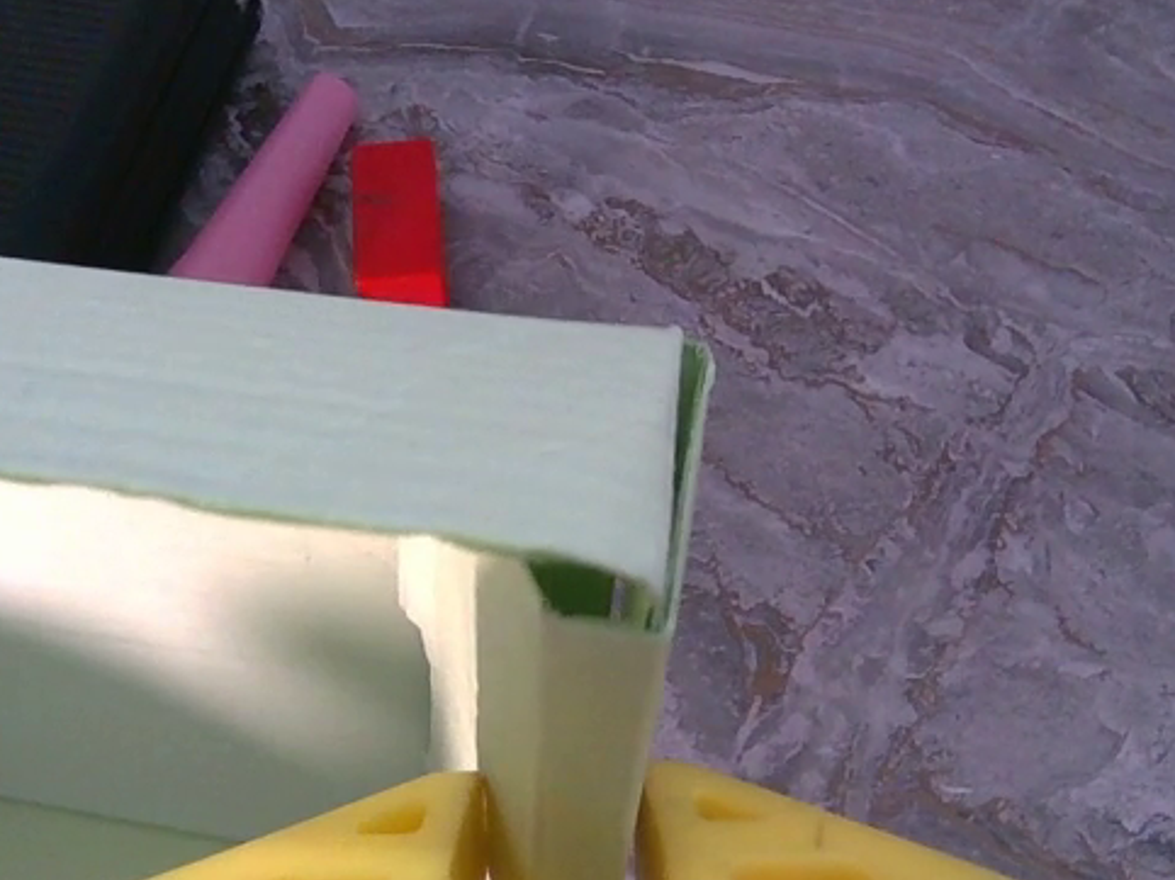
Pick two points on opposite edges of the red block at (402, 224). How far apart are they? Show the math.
True span ≈ 3.0 cm
Edge pixels: (352, 228), (440, 221)
Span in pixels = sqrt((440 - 352)^2 + (228 - 221)^2) = 88 px
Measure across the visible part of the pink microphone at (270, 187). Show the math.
True span ≈ 2.5 cm
Edge pixels: (246, 170), (305, 213)
Span in pixels = sqrt((305 - 246)^2 + (213 - 170)^2) = 73 px
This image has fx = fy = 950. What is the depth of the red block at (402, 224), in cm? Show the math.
Distance = focal length * true span / span in pixels = 950 * 3.0 / 88 = 32.4 cm
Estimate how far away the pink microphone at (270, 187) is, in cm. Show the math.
Distance = focal length * true span / span in pixels = 950 * 2.5 / 73 = 32.5 cm
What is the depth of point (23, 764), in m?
0.157
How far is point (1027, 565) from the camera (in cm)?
31.2
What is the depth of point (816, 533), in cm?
31.6
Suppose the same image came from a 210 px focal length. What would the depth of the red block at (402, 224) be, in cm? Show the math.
Distance = focal length * true span / span in pixels = 210 * 3.0 / 88 = 7.2 cm
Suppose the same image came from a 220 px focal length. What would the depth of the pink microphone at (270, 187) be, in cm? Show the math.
Distance = focal length * true span / span in pixels = 220 * 2.5 / 73 = 7.5 cm
